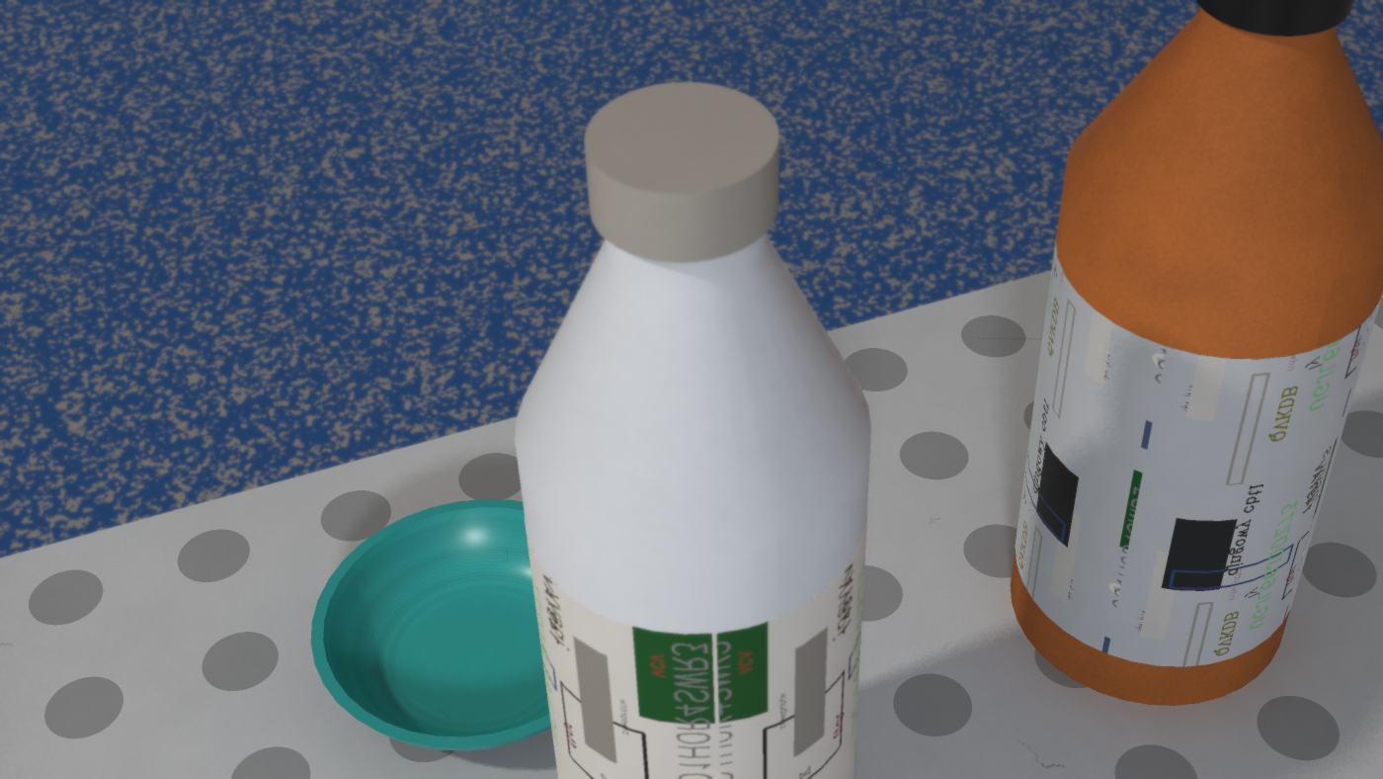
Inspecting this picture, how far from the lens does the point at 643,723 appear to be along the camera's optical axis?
1.091ft

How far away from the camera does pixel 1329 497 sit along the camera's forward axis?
1.630 ft

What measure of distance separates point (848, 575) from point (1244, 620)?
0.480 feet

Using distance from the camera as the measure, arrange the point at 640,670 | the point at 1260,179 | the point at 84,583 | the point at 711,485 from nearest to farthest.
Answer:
1. the point at 711,485
2. the point at 640,670
3. the point at 1260,179
4. the point at 84,583

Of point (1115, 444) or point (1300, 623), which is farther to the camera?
point (1300, 623)

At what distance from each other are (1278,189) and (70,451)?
1600 mm

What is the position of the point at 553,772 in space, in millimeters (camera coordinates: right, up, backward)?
(-33, -91, -438)

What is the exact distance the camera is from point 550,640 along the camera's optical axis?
0.34 metres

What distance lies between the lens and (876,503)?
500mm

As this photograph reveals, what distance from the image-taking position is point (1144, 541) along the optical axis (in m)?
0.41

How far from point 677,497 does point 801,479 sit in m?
0.02

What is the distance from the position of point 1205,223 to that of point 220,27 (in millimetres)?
2163

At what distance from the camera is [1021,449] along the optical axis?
1.687 feet

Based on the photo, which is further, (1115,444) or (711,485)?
(1115,444)

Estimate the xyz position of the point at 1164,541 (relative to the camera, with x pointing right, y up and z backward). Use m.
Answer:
(0.106, -0.034, -0.409)

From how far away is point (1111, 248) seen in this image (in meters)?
0.37

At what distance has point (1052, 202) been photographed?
2.03m
